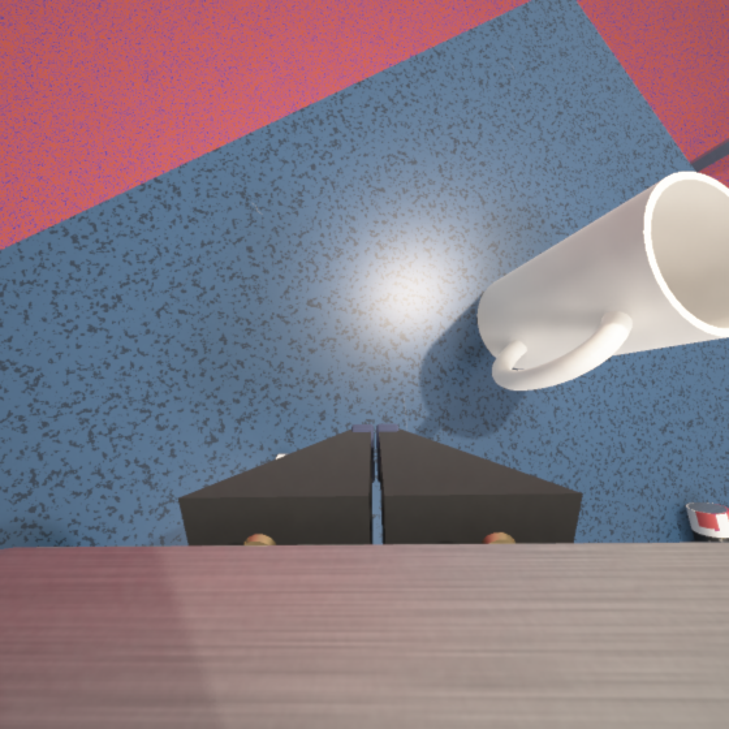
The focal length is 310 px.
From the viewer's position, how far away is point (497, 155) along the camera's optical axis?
22.9 cm

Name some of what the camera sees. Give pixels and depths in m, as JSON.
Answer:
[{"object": "battery", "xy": [708, 522], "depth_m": 0.210}, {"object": "mug", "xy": [615, 287], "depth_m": 0.121}]

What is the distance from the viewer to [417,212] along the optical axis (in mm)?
206

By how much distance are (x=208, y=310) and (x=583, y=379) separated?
0.249 m

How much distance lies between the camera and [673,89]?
169.4cm

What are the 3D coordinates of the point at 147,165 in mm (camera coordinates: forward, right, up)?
(997, -696, 638)

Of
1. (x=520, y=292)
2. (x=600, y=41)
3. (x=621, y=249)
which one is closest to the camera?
(x=621, y=249)

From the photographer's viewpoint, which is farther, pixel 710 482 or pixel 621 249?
pixel 710 482

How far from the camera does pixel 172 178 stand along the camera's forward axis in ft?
0.565

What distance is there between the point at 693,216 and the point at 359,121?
0.189 metres

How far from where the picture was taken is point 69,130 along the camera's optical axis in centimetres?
95.7

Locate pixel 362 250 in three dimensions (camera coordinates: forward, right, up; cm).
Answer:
(19.3, -0.1, 7.1)

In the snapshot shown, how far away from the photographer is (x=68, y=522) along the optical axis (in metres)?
0.141

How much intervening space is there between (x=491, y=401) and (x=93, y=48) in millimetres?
1634

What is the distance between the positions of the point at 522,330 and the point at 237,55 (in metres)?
1.550

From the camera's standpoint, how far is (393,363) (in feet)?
0.618

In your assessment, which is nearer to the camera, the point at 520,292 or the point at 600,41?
the point at 520,292

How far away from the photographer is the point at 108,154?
0.974 meters
